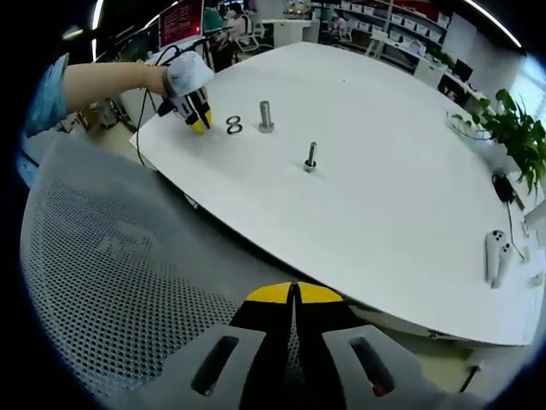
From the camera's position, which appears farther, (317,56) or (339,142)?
(317,56)

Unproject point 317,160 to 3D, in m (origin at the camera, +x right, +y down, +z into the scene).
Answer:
(0.059, -0.080, 0.321)

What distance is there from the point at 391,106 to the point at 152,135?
28.83 inches

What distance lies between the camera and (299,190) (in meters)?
0.290

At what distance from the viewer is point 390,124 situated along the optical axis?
38.7 cm

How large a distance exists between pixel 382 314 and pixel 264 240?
0.210m

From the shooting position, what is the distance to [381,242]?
0.804 feet

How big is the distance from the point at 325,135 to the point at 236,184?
0.208 meters

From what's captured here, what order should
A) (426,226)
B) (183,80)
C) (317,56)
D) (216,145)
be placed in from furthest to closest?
(317,56), (216,145), (426,226), (183,80)

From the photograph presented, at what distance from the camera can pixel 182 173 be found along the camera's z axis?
315 millimetres

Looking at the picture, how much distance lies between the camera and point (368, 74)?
565 millimetres

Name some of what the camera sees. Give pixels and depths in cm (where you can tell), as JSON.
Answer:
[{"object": "blue sleeve", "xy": [51, 94]}, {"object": "plant", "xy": [504, 127]}, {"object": "grey mesh chair", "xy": [110, 256]}, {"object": "washers", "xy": [234, 127], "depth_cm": 37.2}]

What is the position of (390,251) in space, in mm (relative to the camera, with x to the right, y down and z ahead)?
(161, 73, 237)

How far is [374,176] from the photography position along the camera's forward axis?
0.998ft

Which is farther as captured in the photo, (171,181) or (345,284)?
(171,181)

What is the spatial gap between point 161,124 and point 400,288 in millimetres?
694

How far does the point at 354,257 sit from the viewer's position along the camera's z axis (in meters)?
0.236

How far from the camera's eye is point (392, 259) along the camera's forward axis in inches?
9.11
